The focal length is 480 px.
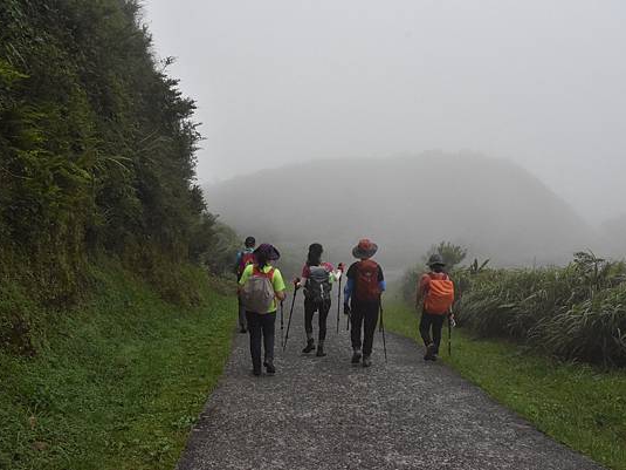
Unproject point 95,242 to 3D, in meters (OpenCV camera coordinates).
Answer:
(-4.29, 0.14, 9.65)

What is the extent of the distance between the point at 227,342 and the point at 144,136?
6180 millimetres

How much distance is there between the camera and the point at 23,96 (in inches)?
290

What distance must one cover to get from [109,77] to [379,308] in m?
7.69

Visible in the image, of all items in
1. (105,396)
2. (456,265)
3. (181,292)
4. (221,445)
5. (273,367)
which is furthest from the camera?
(456,265)

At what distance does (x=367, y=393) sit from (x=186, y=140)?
12225 millimetres

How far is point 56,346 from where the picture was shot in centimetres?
647

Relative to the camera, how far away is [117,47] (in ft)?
40.0

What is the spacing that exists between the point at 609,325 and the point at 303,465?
7.48 m

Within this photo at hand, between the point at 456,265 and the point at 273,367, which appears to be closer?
the point at 273,367

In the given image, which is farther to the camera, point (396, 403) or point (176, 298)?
point (176, 298)

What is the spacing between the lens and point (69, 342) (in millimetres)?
6808

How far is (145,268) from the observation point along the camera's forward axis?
11.8 m

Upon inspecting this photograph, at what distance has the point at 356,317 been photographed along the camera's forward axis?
30.2ft

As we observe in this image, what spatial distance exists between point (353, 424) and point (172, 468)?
2.32 meters

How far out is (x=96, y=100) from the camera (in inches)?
406

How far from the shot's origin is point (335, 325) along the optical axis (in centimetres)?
1511

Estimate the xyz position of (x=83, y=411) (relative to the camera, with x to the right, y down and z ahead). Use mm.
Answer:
(-2614, 2017, 5577)

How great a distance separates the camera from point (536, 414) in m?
6.74

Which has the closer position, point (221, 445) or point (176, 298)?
point (221, 445)

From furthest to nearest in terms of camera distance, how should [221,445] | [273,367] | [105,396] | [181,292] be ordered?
1. [181,292]
2. [273,367]
3. [105,396]
4. [221,445]

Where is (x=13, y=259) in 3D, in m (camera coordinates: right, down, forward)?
(-3.87, 0.32, 6.34)

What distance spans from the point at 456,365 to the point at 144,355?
19.2 feet
